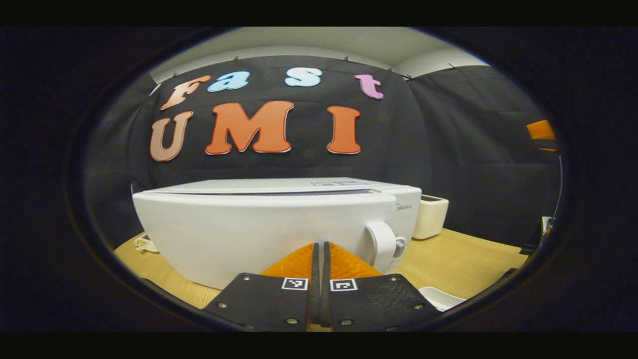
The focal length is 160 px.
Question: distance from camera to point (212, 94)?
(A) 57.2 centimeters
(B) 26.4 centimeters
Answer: A

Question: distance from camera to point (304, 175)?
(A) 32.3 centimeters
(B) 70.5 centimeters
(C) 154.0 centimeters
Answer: B

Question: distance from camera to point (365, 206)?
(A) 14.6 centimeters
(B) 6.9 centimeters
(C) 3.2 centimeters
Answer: A

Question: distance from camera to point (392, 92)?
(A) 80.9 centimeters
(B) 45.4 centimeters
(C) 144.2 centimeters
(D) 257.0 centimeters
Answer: A

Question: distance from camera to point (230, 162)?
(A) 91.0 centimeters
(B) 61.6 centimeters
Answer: B

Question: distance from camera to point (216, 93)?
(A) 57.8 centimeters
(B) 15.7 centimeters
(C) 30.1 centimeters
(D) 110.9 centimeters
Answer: A

